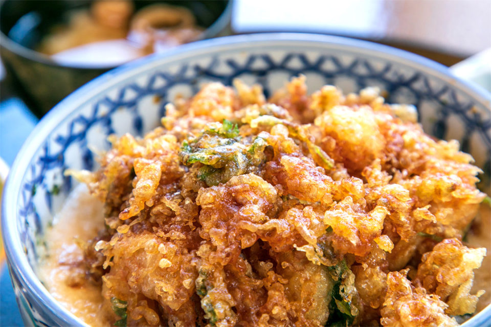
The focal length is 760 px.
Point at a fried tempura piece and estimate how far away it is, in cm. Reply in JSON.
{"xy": [451, 274], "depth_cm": 23.0}
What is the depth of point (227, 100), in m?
0.299
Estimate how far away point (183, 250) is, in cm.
23.3
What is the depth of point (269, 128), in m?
0.261
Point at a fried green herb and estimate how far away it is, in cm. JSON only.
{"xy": [222, 153], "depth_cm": 24.3}
